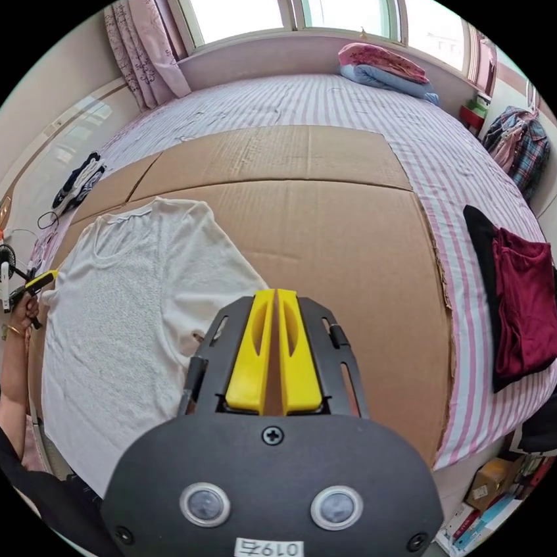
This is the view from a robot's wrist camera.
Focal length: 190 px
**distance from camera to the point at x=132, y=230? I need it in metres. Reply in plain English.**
Seen from the camera, the point at x=132, y=230 lies at a depth of 0.368 metres.

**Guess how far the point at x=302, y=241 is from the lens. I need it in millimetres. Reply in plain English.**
The point at x=302, y=241 appears at a camera distance of 294 millimetres.

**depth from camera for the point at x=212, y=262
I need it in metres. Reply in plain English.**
The estimated depth of the point at x=212, y=262 from the camera is 0.293 metres.

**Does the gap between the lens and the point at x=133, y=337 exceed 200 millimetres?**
Yes.

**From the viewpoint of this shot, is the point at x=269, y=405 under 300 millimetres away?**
Yes.

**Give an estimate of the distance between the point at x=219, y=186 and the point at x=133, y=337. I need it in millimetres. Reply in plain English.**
The distance separating the point at x=219, y=186 and the point at x=133, y=337 is roughly 358 millimetres.

